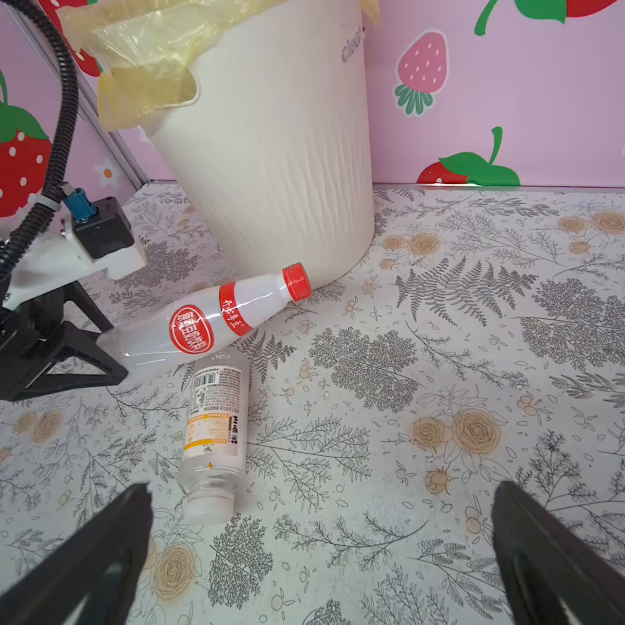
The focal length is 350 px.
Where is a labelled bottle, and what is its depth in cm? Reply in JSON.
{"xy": [211, 467], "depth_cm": 29.2}
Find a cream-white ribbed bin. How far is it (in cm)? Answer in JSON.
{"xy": [263, 150], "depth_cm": 31.6}
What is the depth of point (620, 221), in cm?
41.5
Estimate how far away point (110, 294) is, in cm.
57.1
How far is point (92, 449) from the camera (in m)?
0.399
